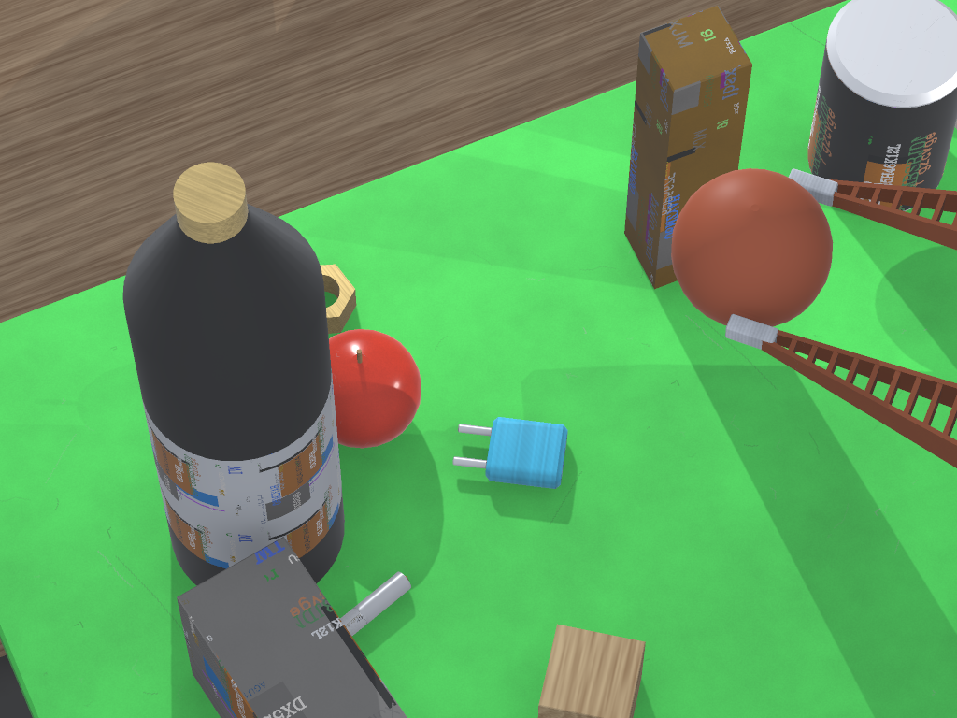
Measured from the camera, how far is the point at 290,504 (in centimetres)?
140.6

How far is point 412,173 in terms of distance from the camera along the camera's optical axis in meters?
1.616

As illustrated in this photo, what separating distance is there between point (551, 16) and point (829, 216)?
17.07 inches

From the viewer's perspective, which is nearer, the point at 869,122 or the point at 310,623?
the point at 310,623

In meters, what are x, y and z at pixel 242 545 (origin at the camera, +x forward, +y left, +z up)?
(1.429, 0.113, -0.089)

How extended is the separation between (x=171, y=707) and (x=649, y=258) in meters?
0.343

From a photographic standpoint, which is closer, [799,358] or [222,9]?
[799,358]

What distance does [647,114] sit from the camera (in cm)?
147.6

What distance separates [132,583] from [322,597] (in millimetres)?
144

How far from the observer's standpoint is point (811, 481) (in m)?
1.523

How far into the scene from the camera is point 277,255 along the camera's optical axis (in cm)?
127.7

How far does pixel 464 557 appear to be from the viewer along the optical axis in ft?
4.927

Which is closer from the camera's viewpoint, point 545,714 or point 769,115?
point 545,714

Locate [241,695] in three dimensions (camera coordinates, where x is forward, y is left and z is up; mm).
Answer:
(1368, 108, -154)

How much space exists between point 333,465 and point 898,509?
29.7cm

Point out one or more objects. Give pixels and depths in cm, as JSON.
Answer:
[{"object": "bottle", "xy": [235, 380], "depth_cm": 129.0}, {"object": "ball", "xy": [751, 248], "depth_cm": 120.4}]

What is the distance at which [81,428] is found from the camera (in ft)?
5.047

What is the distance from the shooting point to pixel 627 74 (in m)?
2.085
